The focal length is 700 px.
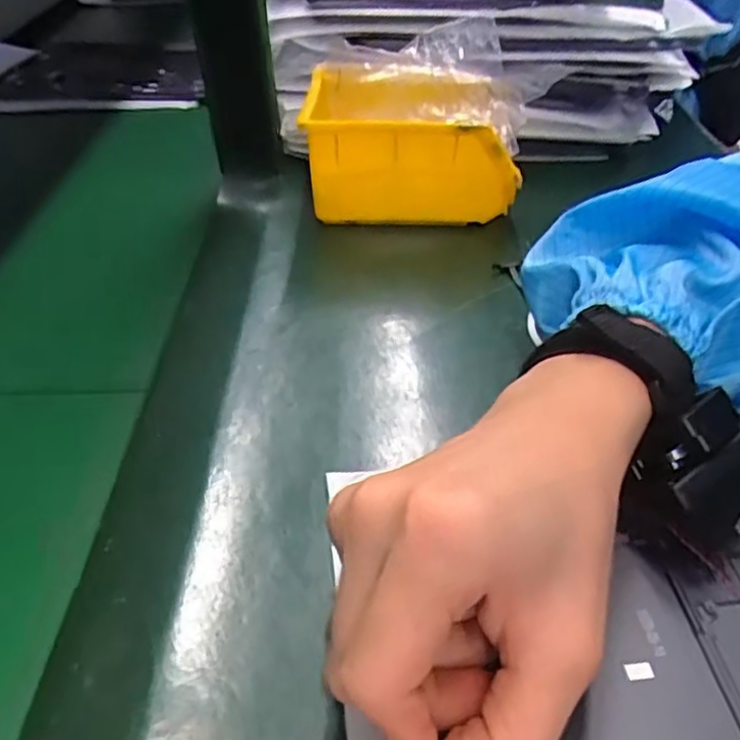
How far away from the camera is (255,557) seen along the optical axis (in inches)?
10.65

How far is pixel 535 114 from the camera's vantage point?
49.3cm

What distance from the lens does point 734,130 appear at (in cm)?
109.7

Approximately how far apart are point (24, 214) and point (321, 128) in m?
0.48

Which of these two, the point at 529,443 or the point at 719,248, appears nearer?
the point at 529,443

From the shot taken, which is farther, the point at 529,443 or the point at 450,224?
the point at 450,224

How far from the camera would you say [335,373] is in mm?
356

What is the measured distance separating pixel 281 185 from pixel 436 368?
0.732 ft

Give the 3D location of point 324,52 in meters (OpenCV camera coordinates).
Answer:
(-0.032, -0.227, 0.502)

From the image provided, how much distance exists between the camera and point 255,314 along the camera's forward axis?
386 mm

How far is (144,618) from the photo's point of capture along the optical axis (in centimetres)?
24.9

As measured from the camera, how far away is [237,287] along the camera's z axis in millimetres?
400

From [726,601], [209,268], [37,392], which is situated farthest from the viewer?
[209,268]

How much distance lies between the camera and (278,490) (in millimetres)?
296

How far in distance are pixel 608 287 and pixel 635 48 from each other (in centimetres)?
28.9

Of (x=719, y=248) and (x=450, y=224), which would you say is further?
(x=450, y=224)

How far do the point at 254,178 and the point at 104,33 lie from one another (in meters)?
0.69

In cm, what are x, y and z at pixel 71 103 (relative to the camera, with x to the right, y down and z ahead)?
(-28.5, -25.4, 67.0)

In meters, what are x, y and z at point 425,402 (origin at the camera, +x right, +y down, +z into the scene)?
(0.027, 0.016, 0.341)

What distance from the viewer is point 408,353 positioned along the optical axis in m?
0.37

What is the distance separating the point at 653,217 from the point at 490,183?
14.1 centimetres

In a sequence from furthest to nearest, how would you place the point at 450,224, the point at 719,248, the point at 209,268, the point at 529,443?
the point at 450,224
the point at 209,268
the point at 719,248
the point at 529,443

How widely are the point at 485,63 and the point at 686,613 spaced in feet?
1.18
